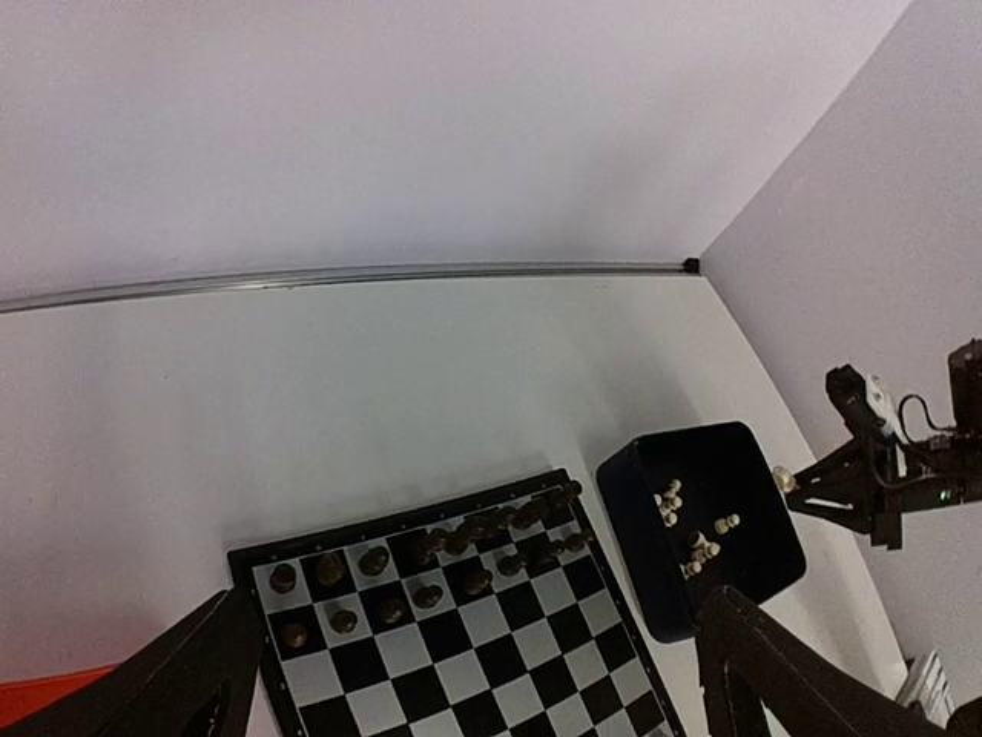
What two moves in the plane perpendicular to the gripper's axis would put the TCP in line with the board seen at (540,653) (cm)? Right by 4.6 centimeters and down by 25.0 centimeters.
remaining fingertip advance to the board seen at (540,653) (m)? 0.154 meters.
